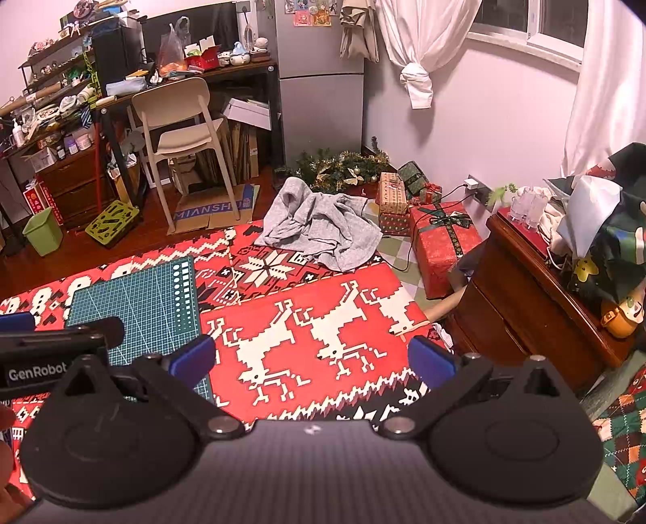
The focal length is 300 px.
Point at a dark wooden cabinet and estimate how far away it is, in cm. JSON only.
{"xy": [541, 290], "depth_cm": 55.7}
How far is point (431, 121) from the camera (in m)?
1.211
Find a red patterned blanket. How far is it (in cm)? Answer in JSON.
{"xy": [307, 331], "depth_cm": 45.6}
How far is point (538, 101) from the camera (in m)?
0.651
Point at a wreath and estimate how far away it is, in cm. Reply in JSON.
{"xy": [343, 165], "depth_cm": 164.6}
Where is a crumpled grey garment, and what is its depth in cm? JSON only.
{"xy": [323, 230], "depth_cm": 61.6}
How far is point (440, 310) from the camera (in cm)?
101.2
